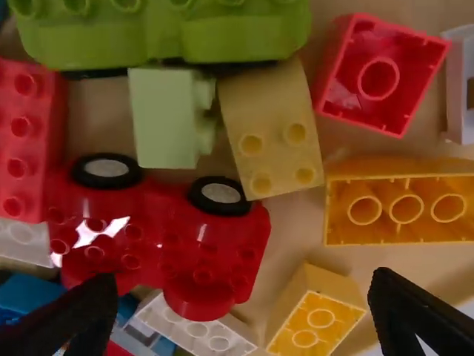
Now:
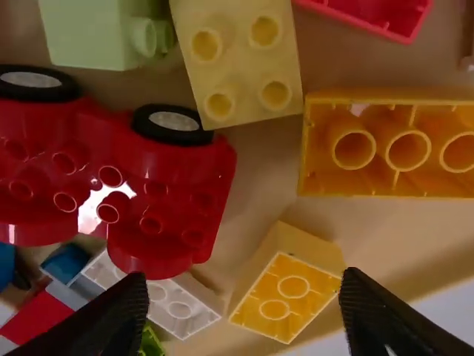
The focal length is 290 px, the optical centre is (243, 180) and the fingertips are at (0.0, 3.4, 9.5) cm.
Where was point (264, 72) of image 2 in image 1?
[295, 161]
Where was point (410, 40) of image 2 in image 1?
[401, 136]
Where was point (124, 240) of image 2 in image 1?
[180, 290]
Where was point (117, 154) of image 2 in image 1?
[176, 222]
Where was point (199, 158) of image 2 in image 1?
[244, 224]
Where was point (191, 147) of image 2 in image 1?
[237, 216]
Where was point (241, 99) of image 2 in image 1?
[278, 180]
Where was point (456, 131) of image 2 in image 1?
[442, 192]
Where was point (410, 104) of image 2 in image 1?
[404, 177]
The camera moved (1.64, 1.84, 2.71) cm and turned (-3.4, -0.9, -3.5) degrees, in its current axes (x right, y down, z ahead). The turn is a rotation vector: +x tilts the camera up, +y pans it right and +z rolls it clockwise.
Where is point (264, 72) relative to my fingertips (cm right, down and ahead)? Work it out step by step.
Same point in image 1: (295, 161)
Lens distortion: small
Without the rotation = (295, 161) rotated by (3.4, 0.9, 3.5) degrees = (302, 147)
Shift in y = 147 − 72 = 75 px
Pixels from centre = 147 − 180 = -33 px
Depth = (focal length × move down − pixels from centre × move ahead) / shift = (290 × 1.84 − (-33) × 2.71) / 75 = (533.6 − (-89.43)) / 75 = 623.03 / 75 = 8.3 cm
Right of the camera = (x − centre x) × depth / focal length = (264 − 243) × 8.3 / 290 = 0.6 cm
Down from the camera = (y − centre y) × depth / focal length = (72 − 180) × 8.3 / 290 = -3.1 cm
From the fingertips = (right, down, depth) − fingertips = (0.6, -3.1, 8.3) − (0.0, 3.4, 9.5) = (0.6, -6.5, -1.2) cm
If I closed now, would that point be between the fingertips? no
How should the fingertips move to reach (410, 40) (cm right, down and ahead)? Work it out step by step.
Same point in image 1: (401, 136)
Lens distortion: small
Without the rotation = (401, 136) rotated by (3.4, 0.9, 3.5) degrees = (412, 128)
Shift in y = 128 − 40 = 88 px
Pixels from centre = 128 − 180 = -52 px
Depth = (focal length × move down − pixels from centre × move ahead) / shift = (290 × 1.84 − (-52) × 2.71) / 88 = (533.6 − (-140.92)) / 88 = 674.52 / 88 = 7.7 cm
Right of the camera = (x − centre x) × depth / focal length = (410 − 243) × 7.7 / 290 = 4.4 cm
Down from the camera = (y − centre y) × depth / focal length = (40 − 180) × 7.7 / 290 = -3.7 cm
From the fingertips = (right, down, depth) − fingertips = (4.4, -3.7, 7.7) − (0.0, 3.4, 9.5) = (4.4, -7.1, -1.8) cm
If I closed now, would that point be between the fingertips? no
